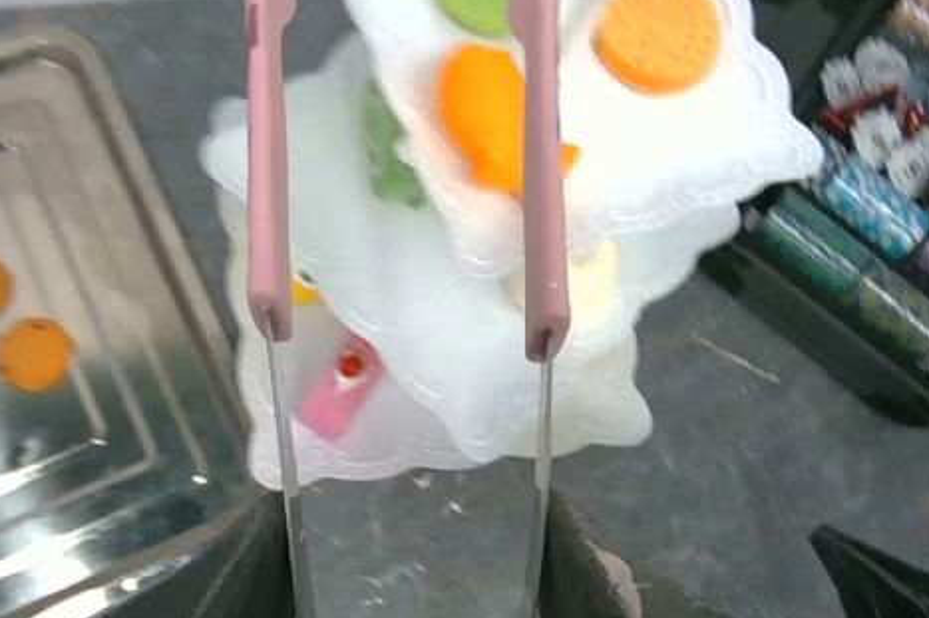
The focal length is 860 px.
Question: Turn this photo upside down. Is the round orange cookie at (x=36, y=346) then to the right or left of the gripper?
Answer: right

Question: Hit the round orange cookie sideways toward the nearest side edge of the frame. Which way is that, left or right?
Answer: left

